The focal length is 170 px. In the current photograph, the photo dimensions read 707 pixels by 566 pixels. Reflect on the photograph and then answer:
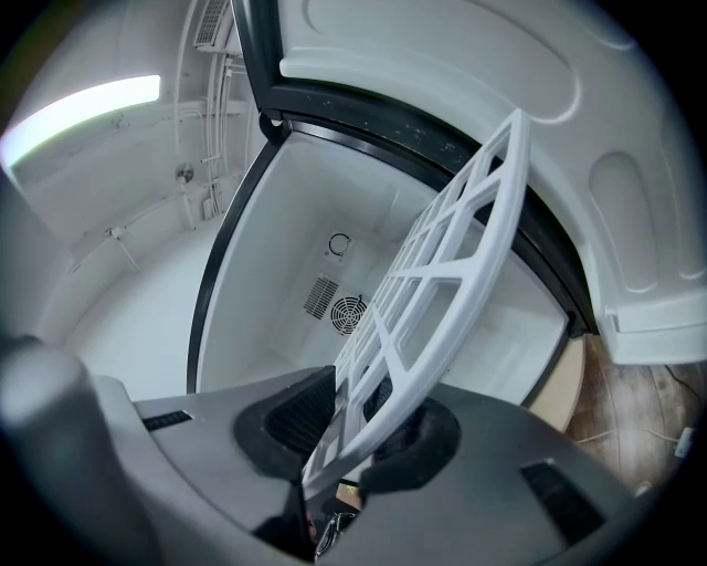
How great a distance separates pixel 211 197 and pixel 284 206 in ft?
7.45

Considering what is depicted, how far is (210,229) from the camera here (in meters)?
1.55

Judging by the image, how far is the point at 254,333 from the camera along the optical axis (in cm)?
27.4

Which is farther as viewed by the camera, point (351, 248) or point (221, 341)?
point (351, 248)

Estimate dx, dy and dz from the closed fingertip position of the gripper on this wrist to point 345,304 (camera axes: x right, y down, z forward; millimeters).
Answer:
(-5, -10, 238)

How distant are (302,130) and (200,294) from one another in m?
0.20

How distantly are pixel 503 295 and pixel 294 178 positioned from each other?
349 mm

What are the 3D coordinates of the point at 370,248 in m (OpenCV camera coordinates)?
(0.040, -0.074, 0.338)

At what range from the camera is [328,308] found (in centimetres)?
35.8

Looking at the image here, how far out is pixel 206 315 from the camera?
15.3cm

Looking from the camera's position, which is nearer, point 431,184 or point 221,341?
point 431,184

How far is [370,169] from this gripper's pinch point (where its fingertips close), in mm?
164

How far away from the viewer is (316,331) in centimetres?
36.5

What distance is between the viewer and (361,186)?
0.559 feet

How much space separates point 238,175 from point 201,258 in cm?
122.9

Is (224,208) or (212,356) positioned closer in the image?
(212,356)

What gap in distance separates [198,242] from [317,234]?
1.91 meters

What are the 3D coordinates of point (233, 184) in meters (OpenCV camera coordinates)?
(-1.519, -1.294, 1.708)

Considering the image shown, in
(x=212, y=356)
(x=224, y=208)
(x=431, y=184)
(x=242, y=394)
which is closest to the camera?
(x=242, y=394)

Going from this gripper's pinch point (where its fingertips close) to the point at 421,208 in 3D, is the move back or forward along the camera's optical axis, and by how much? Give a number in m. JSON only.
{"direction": "forward", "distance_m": 0.046}

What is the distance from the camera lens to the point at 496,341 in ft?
0.77

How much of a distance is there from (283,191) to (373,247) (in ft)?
0.70

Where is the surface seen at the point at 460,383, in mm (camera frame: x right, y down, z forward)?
(217, 198, 269)

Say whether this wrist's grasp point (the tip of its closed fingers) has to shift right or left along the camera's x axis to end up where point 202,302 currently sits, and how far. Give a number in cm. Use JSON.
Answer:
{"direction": "left", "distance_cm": 16.0}

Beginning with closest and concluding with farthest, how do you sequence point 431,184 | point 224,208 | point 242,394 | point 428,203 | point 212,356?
1. point 242,394
2. point 431,184
3. point 428,203
4. point 212,356
5. point 224,208

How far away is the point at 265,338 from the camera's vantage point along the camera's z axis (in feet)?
1.12

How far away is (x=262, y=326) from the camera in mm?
295
